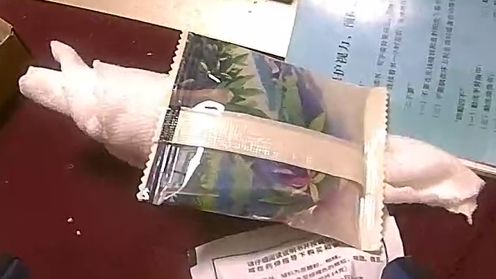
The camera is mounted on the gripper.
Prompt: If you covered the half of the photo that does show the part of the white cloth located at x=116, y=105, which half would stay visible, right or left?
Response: Right

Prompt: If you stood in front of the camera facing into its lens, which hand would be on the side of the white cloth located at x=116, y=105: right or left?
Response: Right

